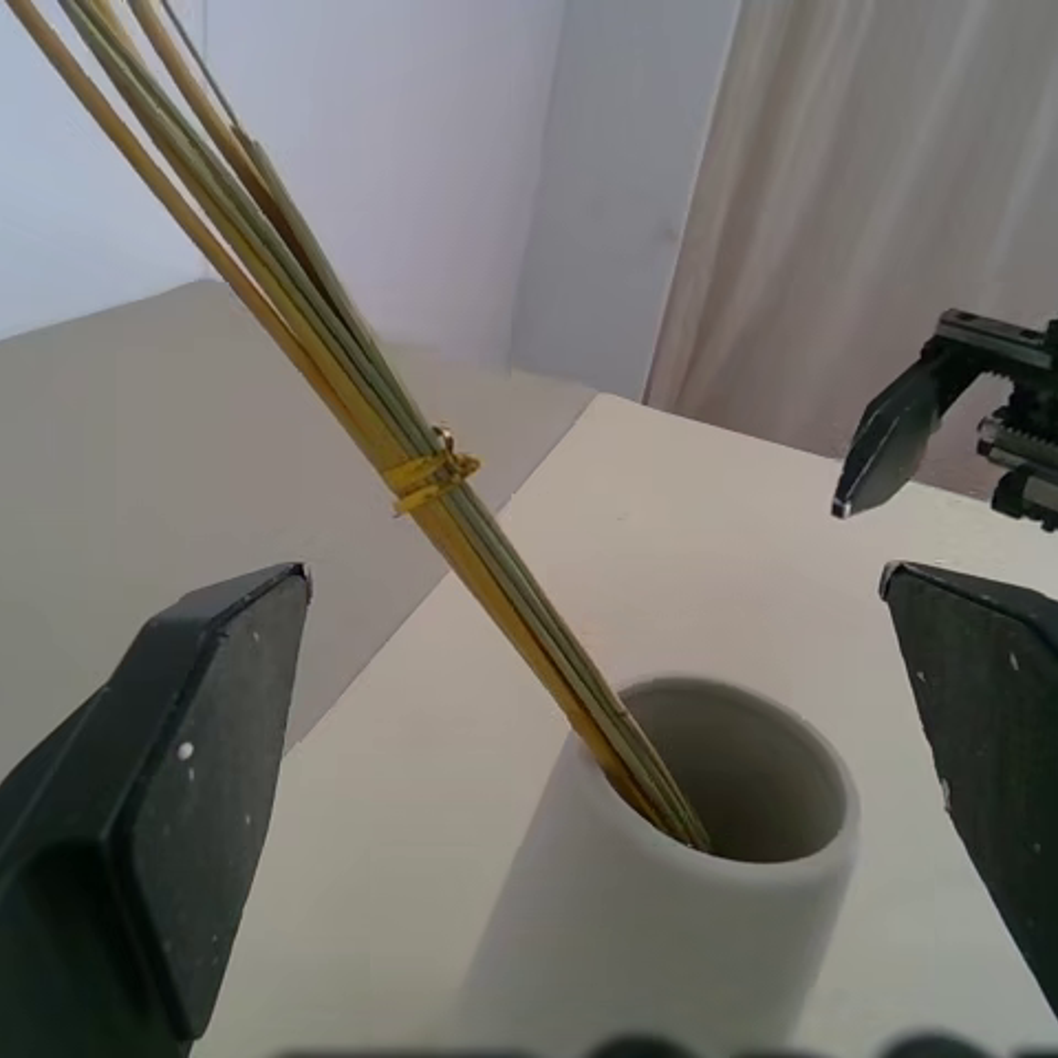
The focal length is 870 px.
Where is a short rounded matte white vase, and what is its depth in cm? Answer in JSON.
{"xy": [671, 935], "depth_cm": 15.2}
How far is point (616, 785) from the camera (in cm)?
15.7
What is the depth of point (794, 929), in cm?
15.7
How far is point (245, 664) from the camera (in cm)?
8.1
